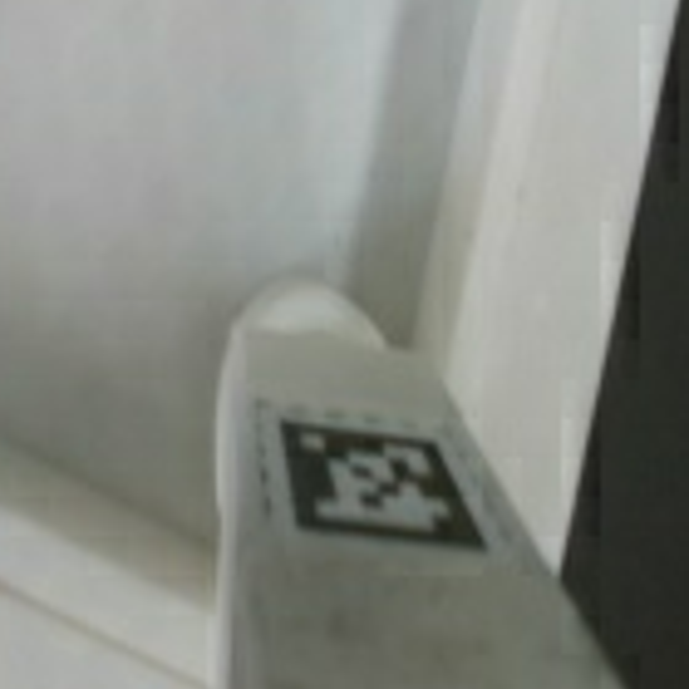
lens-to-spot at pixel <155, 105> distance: 0.148 m.
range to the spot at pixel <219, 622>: 0.126 m.
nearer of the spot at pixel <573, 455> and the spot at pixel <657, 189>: The spot at pixel <573, 455>.
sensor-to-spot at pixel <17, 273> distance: 0.145 m.
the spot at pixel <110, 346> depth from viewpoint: 0.148 m.
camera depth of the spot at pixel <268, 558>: 0.072 m.
